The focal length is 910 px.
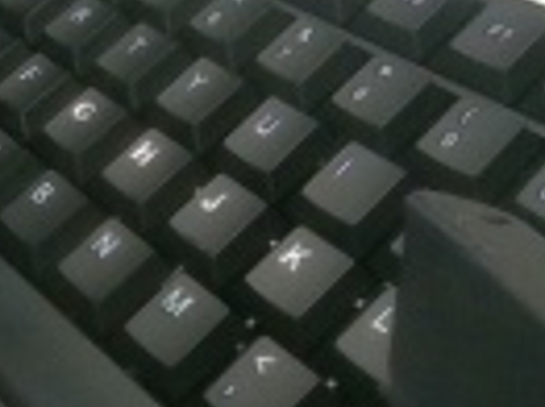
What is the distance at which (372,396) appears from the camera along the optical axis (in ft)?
0.46

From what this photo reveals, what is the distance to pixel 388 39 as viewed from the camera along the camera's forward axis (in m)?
0.18

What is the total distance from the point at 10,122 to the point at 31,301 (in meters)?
0.05

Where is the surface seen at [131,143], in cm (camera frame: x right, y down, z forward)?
(-2.8, -1.2, 17.6)

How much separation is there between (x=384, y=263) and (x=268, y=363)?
2.6 cm

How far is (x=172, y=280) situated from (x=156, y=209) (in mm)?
17

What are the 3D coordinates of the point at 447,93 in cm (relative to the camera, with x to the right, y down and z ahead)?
(3.0, -2.0, 17.2)

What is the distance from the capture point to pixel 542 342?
0.252 ft

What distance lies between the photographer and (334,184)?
0.16 metres

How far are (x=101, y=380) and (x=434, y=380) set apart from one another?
0.07 m

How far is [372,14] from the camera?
18.3cm

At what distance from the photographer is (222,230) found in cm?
15.8

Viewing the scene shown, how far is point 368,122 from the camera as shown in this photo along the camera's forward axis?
167mm

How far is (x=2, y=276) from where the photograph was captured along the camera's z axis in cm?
16.1

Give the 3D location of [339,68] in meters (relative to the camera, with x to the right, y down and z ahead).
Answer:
(0.012, -0.026, 0.179)

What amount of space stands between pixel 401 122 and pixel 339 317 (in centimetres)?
3.9

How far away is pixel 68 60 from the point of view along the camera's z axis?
0.634 feet

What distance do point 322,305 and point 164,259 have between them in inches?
1.29
